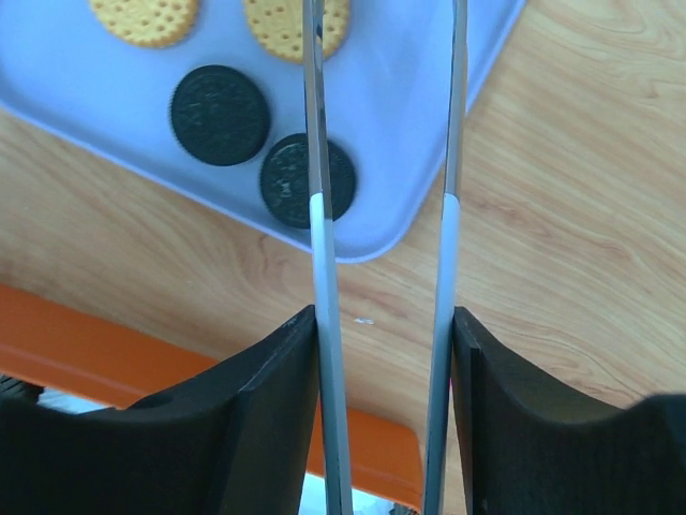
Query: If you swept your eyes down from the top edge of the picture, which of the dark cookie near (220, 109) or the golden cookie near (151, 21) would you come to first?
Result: the golden cookie
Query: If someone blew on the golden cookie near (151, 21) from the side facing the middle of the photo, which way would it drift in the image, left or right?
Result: left
